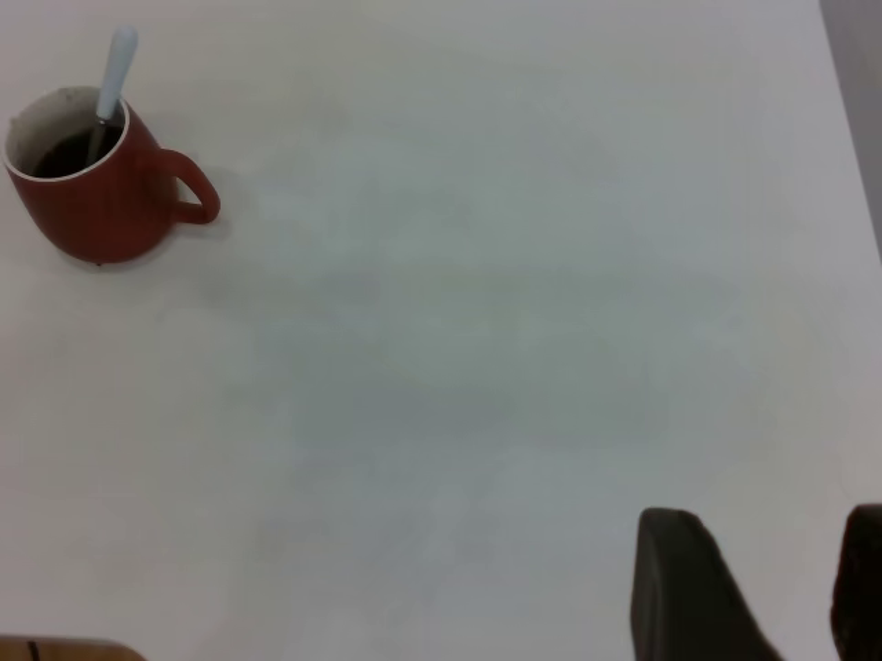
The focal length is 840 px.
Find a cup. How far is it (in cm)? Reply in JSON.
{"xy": [98, 207], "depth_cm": 51.2}
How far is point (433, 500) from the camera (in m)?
0.483
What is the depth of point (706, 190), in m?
0.586
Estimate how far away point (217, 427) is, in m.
0.509
